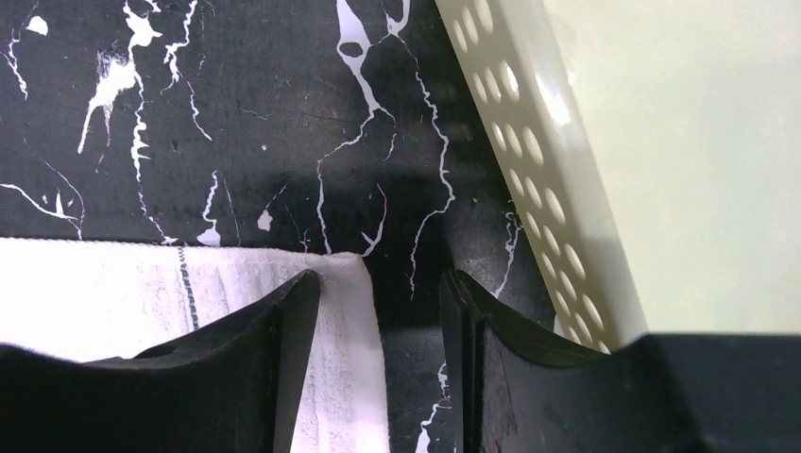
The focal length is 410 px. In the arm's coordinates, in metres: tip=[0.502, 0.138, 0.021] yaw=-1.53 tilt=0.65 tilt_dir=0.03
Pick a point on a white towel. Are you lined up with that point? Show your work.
White towel: at (95, 296)
Going straight down, the gripper lands at: (378, 273)
Gap right in the image ≈ -0.104 m
Gap up in the image ≈ -0.009 m
Image right, in the arm's axes = (cos(yaw), sin(yaw)) = (cos(-1.53), sin(-1.53)) = (0.041, -0.999)
Image up, in the arm's axes = (-sin(yaw), cos(yaw)) = (0.999, 0.041)
Move = gap right × image right + gap up × image up = -0.104 × (0.041, -0.999) + (-0.009) × (0.999, 0.041) = (-0.013, 0.104) m
Target = tip + move = (0.502, 0.138) + (-0.013, 0.104) = (0.489, 0.242) m
Length of the move = √((-0.013)² + 0.104²) = 0.105 m
Lined up (within 0.02 m)? 0.105 ≥ 0.02, so no
